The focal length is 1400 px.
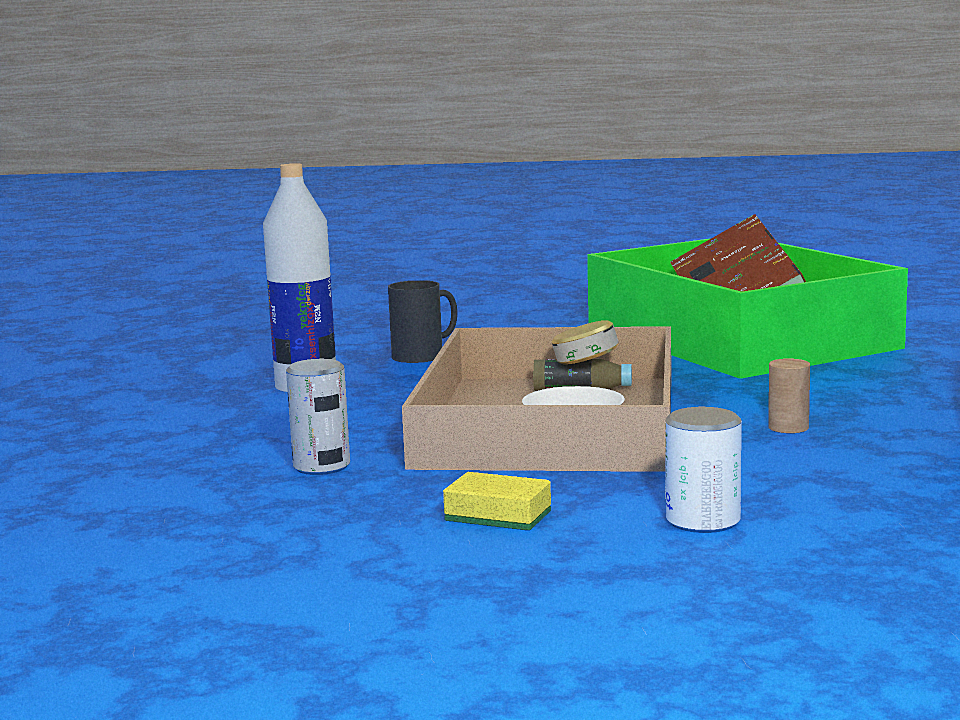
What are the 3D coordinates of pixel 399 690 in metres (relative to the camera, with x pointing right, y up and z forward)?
(-0.062, -0.254, 1.078)

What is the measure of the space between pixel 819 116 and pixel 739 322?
115.65 inches

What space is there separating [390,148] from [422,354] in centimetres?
285.5

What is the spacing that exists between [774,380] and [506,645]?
656 mm

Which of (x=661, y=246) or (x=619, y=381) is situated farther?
(x=661, y=246)

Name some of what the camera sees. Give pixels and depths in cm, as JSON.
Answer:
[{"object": "mug", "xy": [417, 320], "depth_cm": 207.3}, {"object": "bottle", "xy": [580, 374], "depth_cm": 186.4}]

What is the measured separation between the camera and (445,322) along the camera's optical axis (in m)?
2.353

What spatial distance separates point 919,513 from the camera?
1.404 meters

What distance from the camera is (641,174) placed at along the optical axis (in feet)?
14.127

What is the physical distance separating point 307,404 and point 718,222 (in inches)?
76.13

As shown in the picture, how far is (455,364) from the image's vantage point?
1.919 m

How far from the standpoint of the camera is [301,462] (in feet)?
5.223

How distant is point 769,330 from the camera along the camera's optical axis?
193.8 cm

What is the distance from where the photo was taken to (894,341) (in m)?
2.049

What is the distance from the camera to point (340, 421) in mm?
1588

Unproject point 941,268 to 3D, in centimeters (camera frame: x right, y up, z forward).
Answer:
(87.4, 17.3, 265.1)

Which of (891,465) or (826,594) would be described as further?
(891,465)

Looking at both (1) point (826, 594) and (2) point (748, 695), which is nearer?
(2) point (748, 695)
